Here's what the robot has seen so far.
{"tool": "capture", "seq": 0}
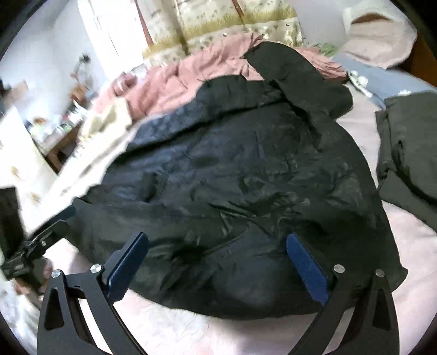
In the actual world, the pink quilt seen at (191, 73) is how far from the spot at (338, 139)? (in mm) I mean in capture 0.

approx. 689 mm

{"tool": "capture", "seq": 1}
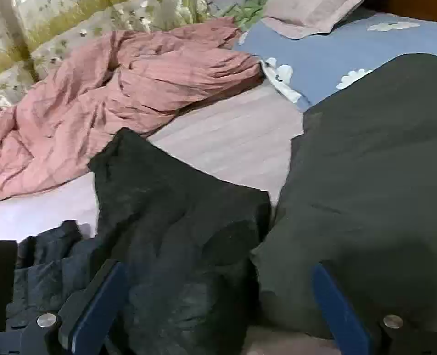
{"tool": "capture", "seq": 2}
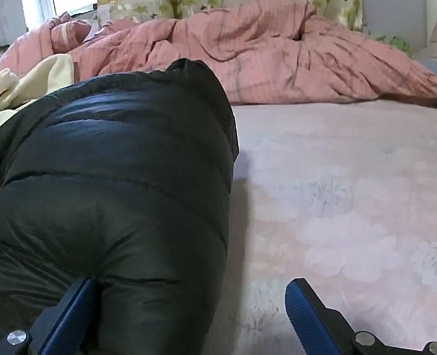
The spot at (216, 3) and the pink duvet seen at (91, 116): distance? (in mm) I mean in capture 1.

approx. 901 mm

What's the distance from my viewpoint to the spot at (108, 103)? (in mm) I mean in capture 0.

approx. 650 mm

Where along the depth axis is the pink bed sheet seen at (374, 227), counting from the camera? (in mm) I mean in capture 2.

approx. 213 mm

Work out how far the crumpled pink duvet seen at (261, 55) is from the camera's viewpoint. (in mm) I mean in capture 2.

approx. 546 mm

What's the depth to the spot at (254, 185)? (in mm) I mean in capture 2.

approx. 282 mm

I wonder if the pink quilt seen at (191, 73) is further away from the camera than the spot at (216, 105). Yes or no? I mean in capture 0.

yes

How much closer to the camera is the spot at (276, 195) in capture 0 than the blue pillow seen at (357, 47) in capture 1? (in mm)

236 mm

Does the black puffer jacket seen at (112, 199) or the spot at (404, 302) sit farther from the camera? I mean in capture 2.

the spot at (404, 302)

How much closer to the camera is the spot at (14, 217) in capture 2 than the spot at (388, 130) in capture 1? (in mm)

110 mm

